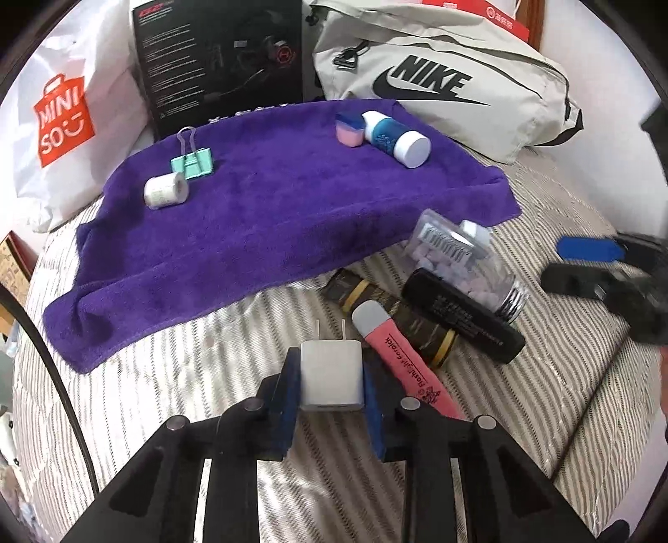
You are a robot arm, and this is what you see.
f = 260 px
Q1. Next, the distance between the blue-white bottle seen at (397, 138) and the purple towel seen at (272, 209). I need it in m. Round it. Reply in plain English.
A1. My estimate is 0.13m.

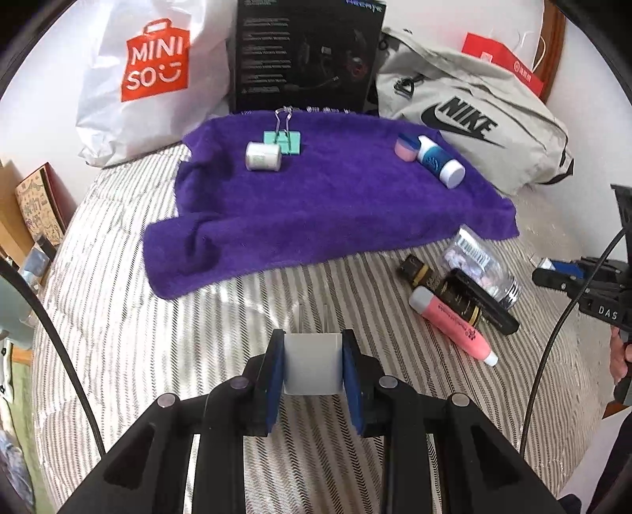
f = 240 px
Q2. Next, the distance between the purple towel seen at (316, 214) and the surface at (298, 477). I need it in m. Round it. Reply in plain English.
A2. My estimate is 0.16m.

